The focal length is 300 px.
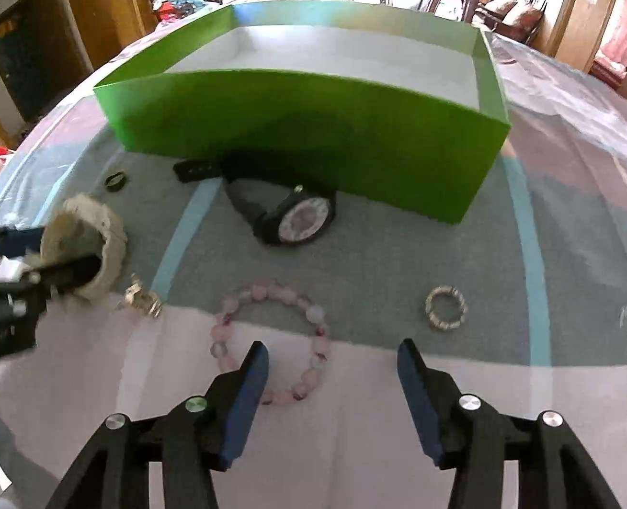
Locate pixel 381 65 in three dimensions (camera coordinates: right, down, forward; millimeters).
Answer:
(66, -197, 254)

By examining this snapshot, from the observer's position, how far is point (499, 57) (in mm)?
313

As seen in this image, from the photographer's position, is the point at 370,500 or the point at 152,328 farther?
the point at 152,328

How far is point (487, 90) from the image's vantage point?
13.7 cm

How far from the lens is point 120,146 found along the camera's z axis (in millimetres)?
215

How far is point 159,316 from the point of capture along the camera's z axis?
13.7 centimetres

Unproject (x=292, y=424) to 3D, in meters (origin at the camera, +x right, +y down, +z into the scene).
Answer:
(-0.010, 0.071, 0.109)

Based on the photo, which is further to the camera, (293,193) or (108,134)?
(108,134)

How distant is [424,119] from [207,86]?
4.31 inches

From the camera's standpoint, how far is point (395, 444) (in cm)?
10.2

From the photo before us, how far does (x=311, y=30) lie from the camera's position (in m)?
0.25

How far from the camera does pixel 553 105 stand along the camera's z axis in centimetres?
24.6

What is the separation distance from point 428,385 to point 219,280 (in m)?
0.11

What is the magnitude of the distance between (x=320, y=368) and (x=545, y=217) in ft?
0.59

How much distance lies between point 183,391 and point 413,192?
152mm

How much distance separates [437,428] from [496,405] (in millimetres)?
70

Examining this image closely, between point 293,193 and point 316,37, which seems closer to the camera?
point 293,193

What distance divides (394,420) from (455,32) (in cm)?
31.4

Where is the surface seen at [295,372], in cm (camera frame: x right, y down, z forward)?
(-0.8, 5.1, 12.1)

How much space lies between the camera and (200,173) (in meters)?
0.18

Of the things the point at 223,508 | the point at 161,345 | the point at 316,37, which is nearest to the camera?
the point at 223,508

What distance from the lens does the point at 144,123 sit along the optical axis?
173 mm

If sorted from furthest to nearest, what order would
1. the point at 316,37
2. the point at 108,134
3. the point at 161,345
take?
1. the point at 316,37
2. the point at 108,134
3. the point at 161,345
